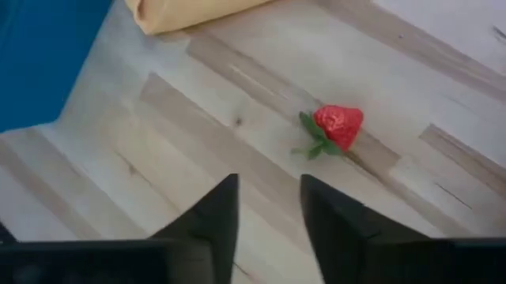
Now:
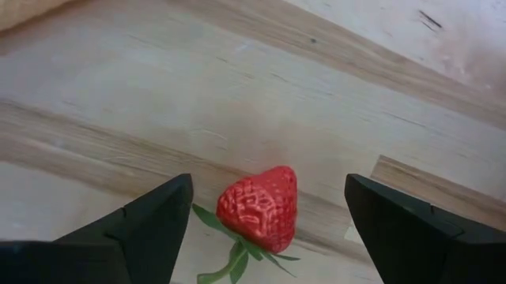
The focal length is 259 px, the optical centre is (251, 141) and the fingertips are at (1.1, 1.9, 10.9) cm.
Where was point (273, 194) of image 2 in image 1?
[345, 114]
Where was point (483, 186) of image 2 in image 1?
out of view
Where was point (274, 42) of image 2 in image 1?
[374, 35]
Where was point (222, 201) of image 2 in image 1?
[316, 112]
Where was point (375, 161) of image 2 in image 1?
[426, 127]
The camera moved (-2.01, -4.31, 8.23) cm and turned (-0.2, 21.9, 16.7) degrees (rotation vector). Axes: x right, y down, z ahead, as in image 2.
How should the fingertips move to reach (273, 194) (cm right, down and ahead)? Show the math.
Match in image 1: (345, 114)
Lens distortion: small
With the camera's turn undone = (345, 114) rotated by (0.2, -21.9, -16.7) degrees = (232, 104)
Shift in y = 104 - 194 = -90 px
Pixels from centre = 104 - 141 = -37 px
Depth = (focal length * move down - pixels from centre * move ahead) / shift = (259 * (-4.31) - (-37) * 8.23) / (-90) = (-1116.29 - (-304.51)) / (-90) = -811.78 / (-90) = 9.0 cm
Right of the camera = (x - centre x) * depth / focal length = (273 - 251) * 9.0 / 259 = 0.8 cm
Down from the camera = (y - centre y) * depth / focal length = (194 - 141) * 9.0 / 259 = 1.8 cm
Offset = (right, down, depth) - fingertips = (0.8, 1.8, 9.0) - (1.1, 1.9, 10.9) = (-0.3, -0.1, -1.9) cm
Between the fingers? yes
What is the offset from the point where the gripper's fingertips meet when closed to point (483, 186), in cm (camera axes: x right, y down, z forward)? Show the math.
Match in image 1: out of view, so can't triangulate
Estimated depth ≈ 12.8 cm
Right of the camera ≈ 11.6 cm
Down from the camera ≈ 2.3 cm
Offset = (right, down, depth) - fingertips = (11.6, 2.3, 12.8) - (1.1, 1.9, 10.9) = (10.5, 0.4, 1.9) cm
Between the fingers? no
